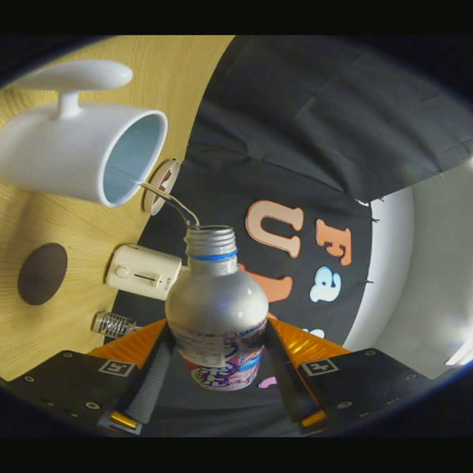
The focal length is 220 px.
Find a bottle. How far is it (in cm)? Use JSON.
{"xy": [217, 303], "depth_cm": 10.8}
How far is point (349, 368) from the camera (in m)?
0.064
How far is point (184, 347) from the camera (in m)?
0.121
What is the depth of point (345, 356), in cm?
7.3
